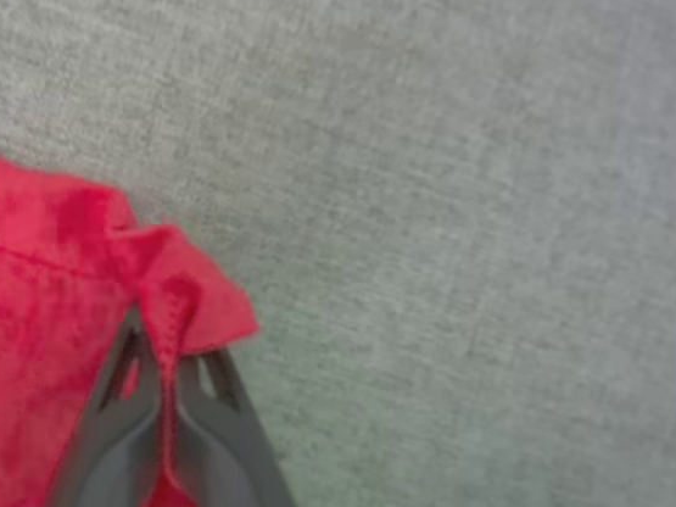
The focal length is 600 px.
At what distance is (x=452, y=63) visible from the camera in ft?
0.423

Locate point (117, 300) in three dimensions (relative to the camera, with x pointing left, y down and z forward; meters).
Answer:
(0.038, 0.008, 0.099)

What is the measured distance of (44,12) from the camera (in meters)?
0.099

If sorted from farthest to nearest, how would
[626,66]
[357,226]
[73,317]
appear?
[626,66] > [357,226] > [73,317]

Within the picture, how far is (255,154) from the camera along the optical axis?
11.3 centimetres

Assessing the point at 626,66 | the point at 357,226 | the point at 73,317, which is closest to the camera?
the point at 73,317

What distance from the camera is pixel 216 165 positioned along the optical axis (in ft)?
0.361

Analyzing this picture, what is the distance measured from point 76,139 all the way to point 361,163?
0.054m

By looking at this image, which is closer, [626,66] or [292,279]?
[292,279]

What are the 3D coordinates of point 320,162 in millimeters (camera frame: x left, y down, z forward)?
(4, -17, 118)

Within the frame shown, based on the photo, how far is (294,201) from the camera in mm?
116

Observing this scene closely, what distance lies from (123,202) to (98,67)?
0.083 feet

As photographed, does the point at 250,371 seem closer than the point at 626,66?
Yes

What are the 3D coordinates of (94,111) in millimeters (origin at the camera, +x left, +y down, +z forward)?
(43, -26, 102)

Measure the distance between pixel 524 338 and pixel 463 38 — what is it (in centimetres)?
6.0

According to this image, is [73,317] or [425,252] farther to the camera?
[425,252]

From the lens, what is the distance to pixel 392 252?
12.3cm

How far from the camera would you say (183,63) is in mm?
108

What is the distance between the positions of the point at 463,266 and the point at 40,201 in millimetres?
82

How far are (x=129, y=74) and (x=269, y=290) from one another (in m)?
0.047

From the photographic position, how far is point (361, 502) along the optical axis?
12.1cm

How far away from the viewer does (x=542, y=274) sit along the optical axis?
5.33 inches

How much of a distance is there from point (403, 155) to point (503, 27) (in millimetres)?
33
